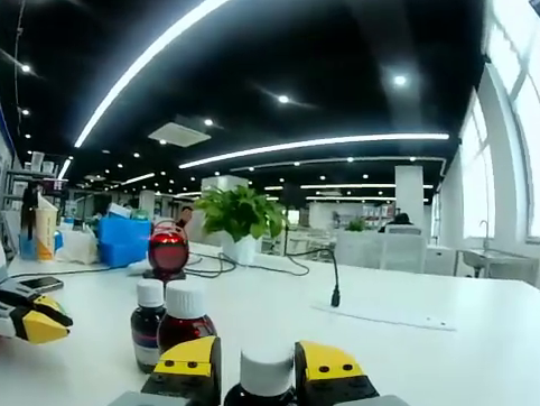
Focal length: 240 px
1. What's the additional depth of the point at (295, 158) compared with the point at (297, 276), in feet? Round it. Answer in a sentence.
Seen from the camera, the point at (295, 158) lies further off than the point at (297, 276) by about 14 feet.
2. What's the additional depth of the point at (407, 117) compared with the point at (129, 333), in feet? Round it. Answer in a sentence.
Seen from the camera, the point at (407, 117) lies further off than the point at (129, 333) by about 10 feet.
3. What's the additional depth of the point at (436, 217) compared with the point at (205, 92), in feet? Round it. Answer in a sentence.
Seen from the camera, the point at (436, 217) lies further off than the point at (205, 92) by about 5 feet.
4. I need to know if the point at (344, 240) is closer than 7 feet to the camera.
yes
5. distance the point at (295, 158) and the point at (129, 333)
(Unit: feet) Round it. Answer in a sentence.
A straight line from the point at (295, 158) to the point at (129, 333) would be 17 feet long.
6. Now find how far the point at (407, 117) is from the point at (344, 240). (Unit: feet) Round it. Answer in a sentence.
distance from the point at (344, 240) to the point at (407, 117) is roughly 10 feet
